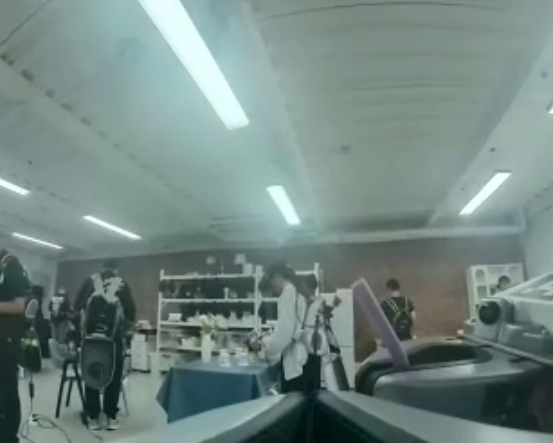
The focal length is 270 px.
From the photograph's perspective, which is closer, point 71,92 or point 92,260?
point 71,92

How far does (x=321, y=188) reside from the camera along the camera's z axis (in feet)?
12.239

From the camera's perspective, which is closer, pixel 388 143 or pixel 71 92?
pixel 71 92

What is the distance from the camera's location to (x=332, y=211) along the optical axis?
4.434m

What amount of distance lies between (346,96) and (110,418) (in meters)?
3.550

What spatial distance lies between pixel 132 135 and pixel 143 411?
296.4 centimetres

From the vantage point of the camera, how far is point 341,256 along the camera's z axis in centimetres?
448.7

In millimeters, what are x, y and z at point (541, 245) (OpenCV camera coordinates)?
(4426, 240, 3392)

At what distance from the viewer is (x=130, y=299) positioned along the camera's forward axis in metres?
2.391

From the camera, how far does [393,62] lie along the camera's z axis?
1.830m

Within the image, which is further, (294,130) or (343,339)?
(343,339)

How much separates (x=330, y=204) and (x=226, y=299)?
7.594 ft

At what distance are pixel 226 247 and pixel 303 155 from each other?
8.038ft

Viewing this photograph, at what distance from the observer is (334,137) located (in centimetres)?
273.6

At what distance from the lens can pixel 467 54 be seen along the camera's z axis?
1.623m

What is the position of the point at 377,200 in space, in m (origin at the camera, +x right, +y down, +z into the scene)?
(1.516, -0.340, 3.973)

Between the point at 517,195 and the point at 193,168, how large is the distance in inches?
190.05

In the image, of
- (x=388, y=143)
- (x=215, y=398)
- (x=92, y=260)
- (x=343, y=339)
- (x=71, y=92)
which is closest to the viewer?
(x=215, y=398)

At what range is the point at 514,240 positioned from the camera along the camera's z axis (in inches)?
155.65

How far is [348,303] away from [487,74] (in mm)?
3375

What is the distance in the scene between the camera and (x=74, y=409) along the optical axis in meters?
2.122

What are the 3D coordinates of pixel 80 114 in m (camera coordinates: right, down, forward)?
(-1.896, -1.088, 2.343)

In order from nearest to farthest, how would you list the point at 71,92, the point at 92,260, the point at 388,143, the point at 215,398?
1. the point at 215,398
2. the point at 71,92
3. the point at 388,143
4. the point at 92,260
